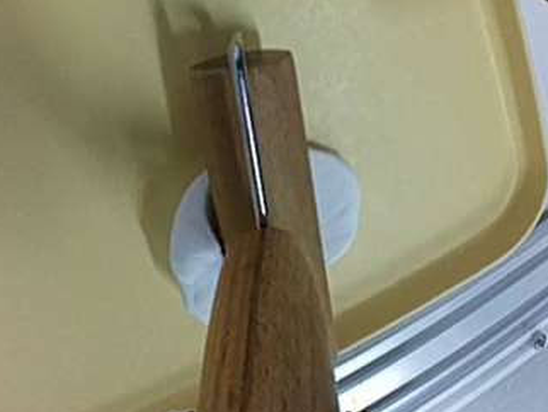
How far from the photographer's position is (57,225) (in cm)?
19.8

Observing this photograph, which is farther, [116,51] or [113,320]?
[113,320]

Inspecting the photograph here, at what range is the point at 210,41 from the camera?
191mm

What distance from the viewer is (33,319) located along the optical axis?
208 millimetres

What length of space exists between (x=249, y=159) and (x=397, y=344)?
0.585 ft

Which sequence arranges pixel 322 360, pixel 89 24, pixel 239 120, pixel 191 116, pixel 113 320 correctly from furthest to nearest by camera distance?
pixel 113 320 → pixel 191 116 → pixel 89 24 → pixel 239 120 → pixel 322 360

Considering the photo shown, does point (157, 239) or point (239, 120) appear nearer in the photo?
point (239, 120)

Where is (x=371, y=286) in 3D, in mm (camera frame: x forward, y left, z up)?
(261, -44, -37)

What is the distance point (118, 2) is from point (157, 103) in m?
0.037

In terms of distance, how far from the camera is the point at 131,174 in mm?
201

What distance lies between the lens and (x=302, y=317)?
10.9 centimetres

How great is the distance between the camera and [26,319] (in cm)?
20.7

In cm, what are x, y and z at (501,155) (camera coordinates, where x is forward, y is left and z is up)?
(25.9, -10.7, 2.2)

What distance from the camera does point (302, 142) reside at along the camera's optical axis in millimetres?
155

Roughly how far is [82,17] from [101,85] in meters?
0.024

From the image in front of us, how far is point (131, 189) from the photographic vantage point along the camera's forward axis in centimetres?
20.3

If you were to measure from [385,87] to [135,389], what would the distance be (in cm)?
16.4

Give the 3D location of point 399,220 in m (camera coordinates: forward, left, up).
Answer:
(0.252, -0.055, -0.007)

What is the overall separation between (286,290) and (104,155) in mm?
106

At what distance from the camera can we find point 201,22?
7.39 inches

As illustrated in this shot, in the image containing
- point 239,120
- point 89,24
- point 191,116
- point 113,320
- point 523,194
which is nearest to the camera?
point 239,120
